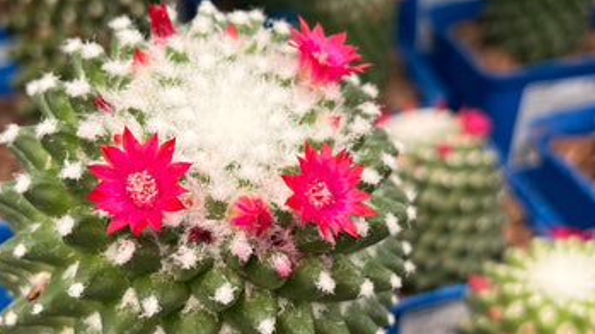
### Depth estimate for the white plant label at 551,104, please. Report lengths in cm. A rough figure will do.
44

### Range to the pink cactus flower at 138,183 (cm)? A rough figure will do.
20

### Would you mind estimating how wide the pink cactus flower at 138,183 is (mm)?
17

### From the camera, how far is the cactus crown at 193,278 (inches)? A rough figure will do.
8

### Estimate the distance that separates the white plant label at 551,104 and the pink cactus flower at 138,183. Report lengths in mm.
277

